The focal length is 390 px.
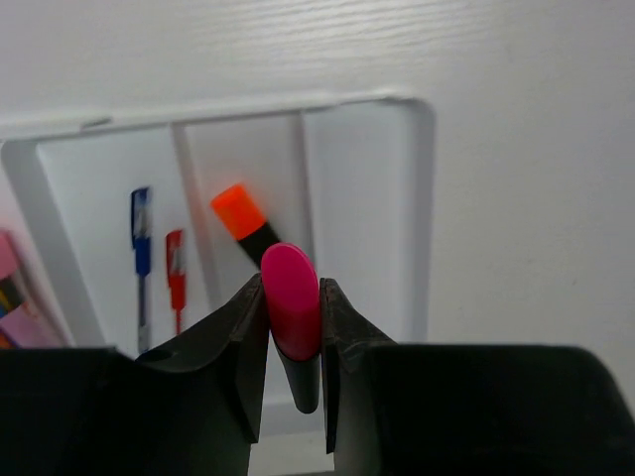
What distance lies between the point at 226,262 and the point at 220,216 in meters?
0.044

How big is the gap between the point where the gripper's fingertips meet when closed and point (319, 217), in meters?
0.147

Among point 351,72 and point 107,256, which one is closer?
point 351,72

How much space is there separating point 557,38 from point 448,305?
208 mm

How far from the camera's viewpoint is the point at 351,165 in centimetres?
27.8

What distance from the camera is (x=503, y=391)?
1.27 inches

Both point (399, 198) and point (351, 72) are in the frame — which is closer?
point (351, 72)

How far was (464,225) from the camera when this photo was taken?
302mm

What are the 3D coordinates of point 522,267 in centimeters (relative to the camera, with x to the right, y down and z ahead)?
(17.5, 2.1, 31.9)

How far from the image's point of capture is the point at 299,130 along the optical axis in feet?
0.875

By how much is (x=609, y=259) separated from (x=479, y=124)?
0.169m

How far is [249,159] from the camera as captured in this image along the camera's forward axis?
0.892 ft

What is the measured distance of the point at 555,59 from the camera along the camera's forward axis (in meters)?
0.258

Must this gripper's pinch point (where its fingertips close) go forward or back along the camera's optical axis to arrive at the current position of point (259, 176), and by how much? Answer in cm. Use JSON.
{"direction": "forward", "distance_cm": 12.8}

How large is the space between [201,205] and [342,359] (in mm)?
232

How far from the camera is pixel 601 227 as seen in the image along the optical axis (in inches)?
12.14

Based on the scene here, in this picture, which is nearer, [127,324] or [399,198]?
[399,198]

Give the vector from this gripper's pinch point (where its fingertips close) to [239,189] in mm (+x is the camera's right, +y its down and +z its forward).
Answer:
(-43, -53, 120)

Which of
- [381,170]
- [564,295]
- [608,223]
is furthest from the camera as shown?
[564,295]

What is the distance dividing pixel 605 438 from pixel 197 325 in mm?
83

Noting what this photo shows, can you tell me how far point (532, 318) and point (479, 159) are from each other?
6.23 inches

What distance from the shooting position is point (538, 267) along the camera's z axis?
0.320 meters

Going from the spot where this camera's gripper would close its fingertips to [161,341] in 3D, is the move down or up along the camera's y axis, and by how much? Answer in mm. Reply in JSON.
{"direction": "down", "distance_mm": 67}

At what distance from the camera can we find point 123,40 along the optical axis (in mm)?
241

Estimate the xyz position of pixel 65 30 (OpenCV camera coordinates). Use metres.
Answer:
(-0.150, -0.130, 0.237)

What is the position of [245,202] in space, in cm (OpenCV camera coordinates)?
(-4.5, -2.7, 27.1)

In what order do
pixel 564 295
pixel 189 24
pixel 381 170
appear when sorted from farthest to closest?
pixel 564 295 > pixel 381 170 > pixel 189 24
